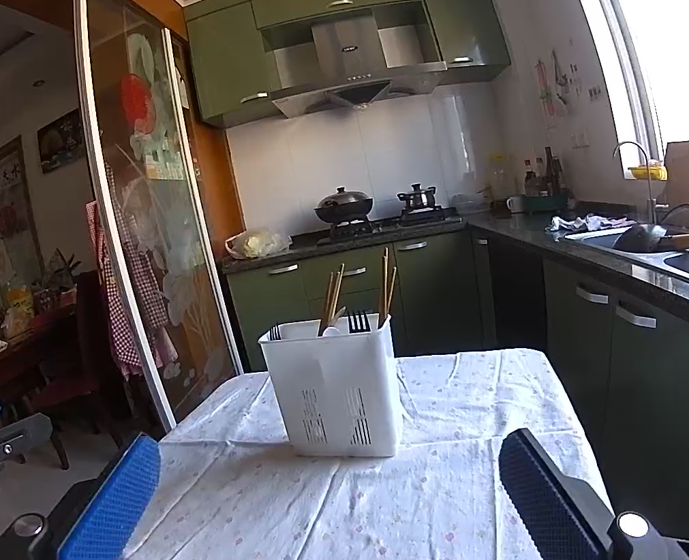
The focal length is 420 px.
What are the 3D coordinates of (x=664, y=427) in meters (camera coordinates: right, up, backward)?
(0.582, -0.244, -0.557)

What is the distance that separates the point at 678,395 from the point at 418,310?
158.8cm

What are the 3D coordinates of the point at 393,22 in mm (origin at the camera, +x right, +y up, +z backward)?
(314, 1591, -2221)

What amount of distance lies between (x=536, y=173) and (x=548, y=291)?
112.8cm

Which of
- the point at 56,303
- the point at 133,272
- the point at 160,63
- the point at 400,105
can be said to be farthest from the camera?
the point at 400,105

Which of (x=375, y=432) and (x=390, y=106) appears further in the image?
(x=390, y=106)

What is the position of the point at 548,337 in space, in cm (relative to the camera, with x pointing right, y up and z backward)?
(62.8, -16.4, -117.6)

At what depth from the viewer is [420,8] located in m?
1.992

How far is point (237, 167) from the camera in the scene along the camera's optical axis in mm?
2538

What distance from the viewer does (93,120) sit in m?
1.129

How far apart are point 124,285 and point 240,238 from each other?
0.974 m

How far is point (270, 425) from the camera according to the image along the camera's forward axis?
0.575 m

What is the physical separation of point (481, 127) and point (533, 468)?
266.6cm

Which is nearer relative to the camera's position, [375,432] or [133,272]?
[375,432]

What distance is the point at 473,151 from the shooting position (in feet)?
8.055

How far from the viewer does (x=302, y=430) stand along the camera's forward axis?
0.469m

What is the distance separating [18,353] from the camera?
1566 millimetres

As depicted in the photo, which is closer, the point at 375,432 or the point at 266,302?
the point at 375,432

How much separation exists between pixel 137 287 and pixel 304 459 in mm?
1081

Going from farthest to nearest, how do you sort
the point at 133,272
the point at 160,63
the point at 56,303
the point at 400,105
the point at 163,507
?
the point at 400,105
the point at 56,303
the point at 160,63
the point at 133,272
the point at 163,507

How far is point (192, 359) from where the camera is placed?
1.634 metres

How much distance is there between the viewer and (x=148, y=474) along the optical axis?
0.332ft

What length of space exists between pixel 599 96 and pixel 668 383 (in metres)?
1.335
